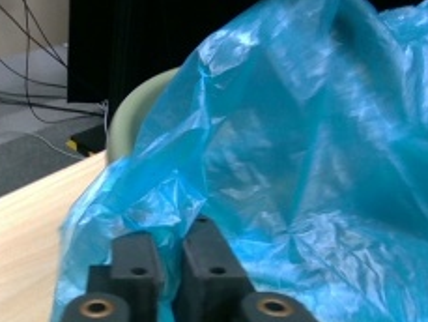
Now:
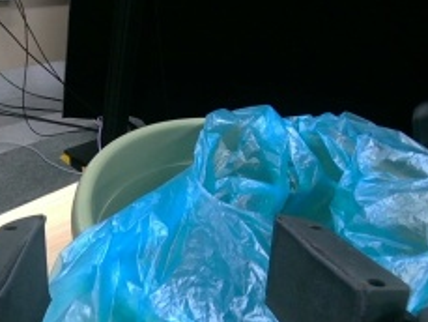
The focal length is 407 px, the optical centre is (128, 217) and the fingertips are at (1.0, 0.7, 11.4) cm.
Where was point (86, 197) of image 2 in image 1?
[126, 127]
